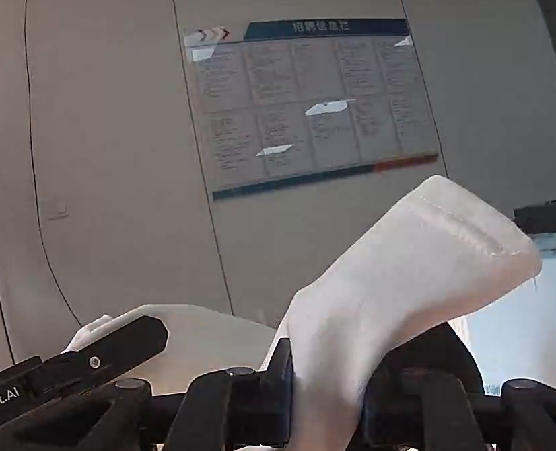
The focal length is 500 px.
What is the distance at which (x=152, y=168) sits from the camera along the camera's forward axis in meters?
1.912

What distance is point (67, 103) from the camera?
181.7cm

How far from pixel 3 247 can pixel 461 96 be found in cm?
225.0

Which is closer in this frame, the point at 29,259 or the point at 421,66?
the point at 29,259

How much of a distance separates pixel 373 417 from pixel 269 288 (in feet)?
6.367

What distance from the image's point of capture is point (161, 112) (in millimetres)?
1943

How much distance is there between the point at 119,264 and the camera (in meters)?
1.834

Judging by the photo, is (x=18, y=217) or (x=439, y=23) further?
(x=439, y=23)

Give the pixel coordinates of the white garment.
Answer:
[393, 279]

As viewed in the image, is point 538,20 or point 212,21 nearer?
point 212,21

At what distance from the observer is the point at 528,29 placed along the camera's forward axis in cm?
267.2

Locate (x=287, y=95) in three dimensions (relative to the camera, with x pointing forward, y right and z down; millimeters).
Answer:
(2126, 37, -561)

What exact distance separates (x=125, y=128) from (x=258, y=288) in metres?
0.828

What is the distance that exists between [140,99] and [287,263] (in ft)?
2.933

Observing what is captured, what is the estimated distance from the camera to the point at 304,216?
2.099 meters

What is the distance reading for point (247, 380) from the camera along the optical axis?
0.306 feet

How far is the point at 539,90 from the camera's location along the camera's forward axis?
8.662ft

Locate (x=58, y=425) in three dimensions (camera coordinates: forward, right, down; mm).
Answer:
(74, -38, 33)
